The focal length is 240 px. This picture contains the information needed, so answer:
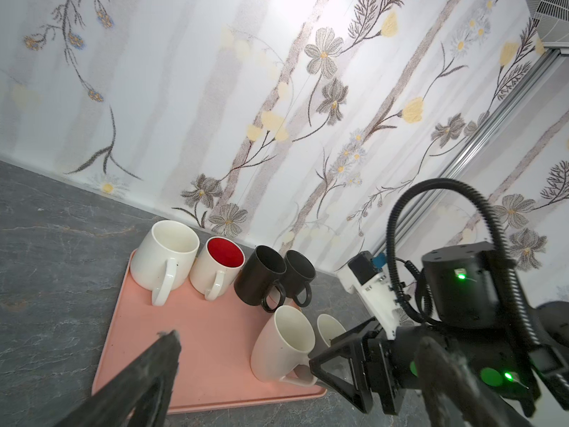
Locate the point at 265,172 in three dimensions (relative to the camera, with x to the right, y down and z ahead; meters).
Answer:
(-0.049, -0.108, 0.665)

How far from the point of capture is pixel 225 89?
1.774 feet

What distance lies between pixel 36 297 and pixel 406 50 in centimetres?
85.4

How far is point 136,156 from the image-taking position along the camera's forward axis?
0.557 meters

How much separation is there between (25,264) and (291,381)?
43.5 centimetres

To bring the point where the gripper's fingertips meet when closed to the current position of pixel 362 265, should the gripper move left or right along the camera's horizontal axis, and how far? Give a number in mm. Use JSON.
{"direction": "right", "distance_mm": 91}

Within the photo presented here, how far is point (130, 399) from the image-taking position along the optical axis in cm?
7.2

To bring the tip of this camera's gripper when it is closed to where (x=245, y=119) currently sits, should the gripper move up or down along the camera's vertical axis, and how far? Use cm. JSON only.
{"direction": "up", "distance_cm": 26.5}

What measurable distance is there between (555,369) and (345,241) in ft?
2.350

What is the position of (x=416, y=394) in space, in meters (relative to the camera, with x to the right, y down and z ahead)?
(0.353, 0.449, 0.617)

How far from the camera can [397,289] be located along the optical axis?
256 mm

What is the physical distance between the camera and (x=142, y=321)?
0.371 m

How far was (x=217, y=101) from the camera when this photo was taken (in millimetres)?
548

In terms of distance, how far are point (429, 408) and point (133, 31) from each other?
2.049ft

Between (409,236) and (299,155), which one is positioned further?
(409,236)

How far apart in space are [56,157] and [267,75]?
473 millimetres

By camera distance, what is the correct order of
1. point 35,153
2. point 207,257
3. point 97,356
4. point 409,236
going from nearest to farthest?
point 97,356 → point 207,257 → point 35,153 → point 409,236

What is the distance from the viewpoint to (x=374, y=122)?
679 mm

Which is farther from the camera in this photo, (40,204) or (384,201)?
(384,201)

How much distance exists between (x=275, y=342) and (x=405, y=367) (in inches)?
7.48

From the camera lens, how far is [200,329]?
1.360 feet

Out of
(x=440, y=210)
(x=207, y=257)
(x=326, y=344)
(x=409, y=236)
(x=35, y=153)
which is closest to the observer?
(x=326, y=344)

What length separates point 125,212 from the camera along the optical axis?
530 mm

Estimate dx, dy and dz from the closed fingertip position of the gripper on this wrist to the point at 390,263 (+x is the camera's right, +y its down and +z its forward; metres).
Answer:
(0.113, 0.002, 0.163)

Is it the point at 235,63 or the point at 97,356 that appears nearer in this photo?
the point at 97,356

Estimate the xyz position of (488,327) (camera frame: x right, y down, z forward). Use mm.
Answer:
(179, 93, 200)

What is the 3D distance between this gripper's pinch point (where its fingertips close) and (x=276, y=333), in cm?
29.5
